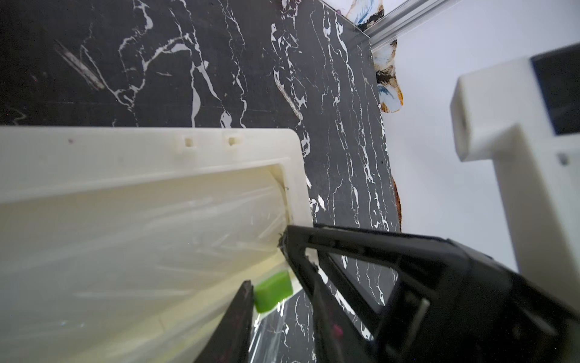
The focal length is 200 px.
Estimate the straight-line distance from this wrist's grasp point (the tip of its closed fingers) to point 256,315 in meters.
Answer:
0.110

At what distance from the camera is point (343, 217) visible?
277mm

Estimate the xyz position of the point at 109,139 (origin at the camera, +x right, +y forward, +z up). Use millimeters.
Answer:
(-62, 71, 12)

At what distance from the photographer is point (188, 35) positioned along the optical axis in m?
0.160

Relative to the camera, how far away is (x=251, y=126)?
0.629 feet

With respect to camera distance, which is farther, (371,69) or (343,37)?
(371,69)

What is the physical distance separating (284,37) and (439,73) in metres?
0.317

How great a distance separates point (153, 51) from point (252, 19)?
108 millimetres

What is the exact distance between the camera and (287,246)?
0.123 metres

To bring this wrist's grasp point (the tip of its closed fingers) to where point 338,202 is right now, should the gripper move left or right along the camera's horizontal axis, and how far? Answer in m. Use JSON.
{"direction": "right", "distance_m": 0.073}

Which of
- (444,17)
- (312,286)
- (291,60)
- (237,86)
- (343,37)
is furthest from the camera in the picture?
(444,17)

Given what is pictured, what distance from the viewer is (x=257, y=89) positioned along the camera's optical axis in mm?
200

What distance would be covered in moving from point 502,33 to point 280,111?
1.249 ft

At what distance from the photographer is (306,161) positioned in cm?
23.7

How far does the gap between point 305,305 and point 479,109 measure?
0.217 m

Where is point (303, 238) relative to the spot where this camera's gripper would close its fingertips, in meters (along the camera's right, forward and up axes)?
(0.011, 0.023, 0.017)

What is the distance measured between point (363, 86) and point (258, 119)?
0.244m

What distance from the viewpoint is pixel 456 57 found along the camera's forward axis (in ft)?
1.153

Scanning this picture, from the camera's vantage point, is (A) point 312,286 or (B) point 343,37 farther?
(B) point 343,37

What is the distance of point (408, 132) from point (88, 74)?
47.6 centimetres

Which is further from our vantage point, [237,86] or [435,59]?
[435,59]

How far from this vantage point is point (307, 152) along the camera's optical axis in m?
0.240

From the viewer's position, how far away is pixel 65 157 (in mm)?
65

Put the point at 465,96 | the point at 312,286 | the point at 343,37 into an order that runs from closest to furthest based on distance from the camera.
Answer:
the point at 465,96
the point at 312,286
the point at 343,37

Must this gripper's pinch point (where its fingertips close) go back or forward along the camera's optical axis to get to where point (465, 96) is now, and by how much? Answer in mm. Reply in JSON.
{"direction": "back", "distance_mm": 26}

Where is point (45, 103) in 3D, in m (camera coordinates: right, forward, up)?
(-0.127, 0.108, 0.037)

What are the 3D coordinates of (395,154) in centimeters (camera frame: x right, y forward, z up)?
(24.0, 43.6, 4.6)
